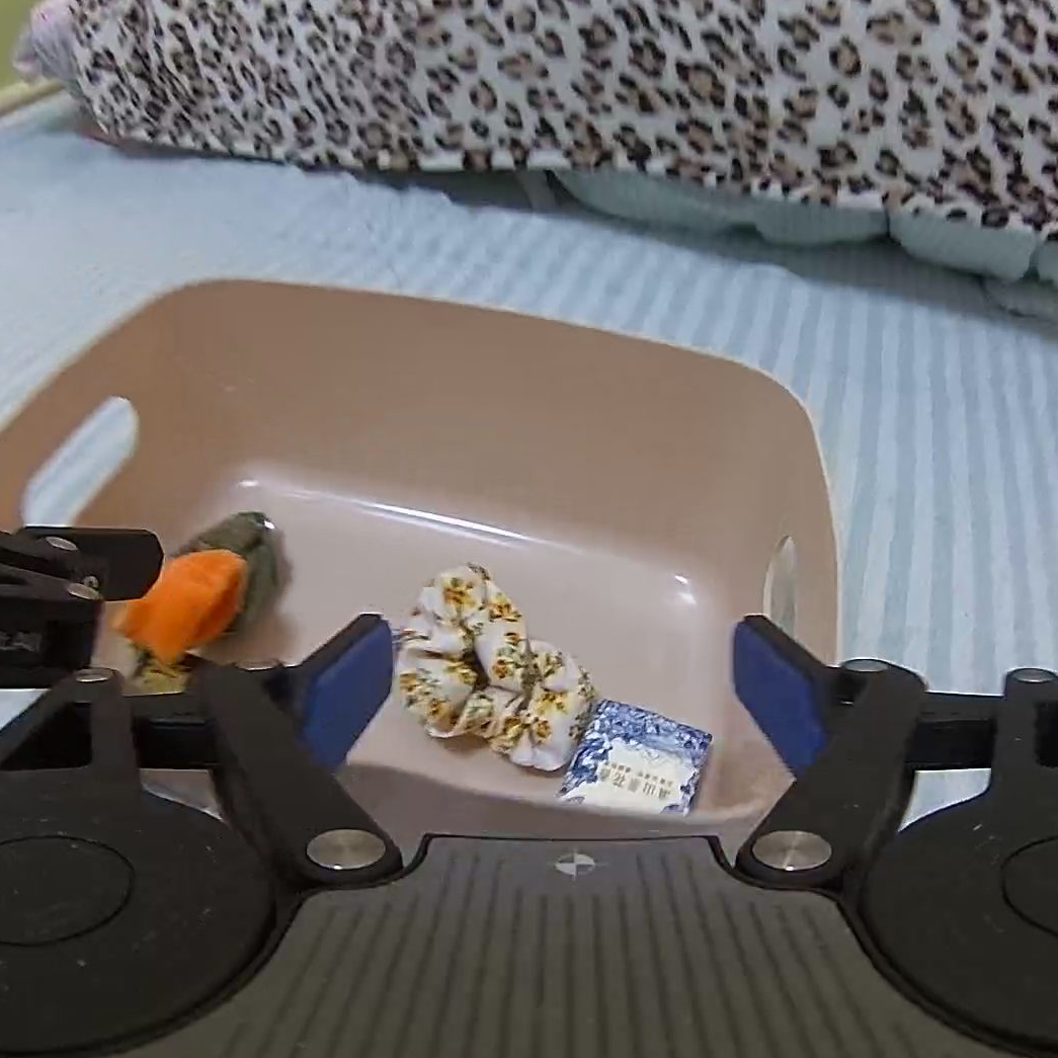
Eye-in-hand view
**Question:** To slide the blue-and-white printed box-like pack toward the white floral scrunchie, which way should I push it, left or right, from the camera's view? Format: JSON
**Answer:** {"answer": "left"}

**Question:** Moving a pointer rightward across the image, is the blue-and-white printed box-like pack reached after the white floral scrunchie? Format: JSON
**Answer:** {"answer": "yes"}

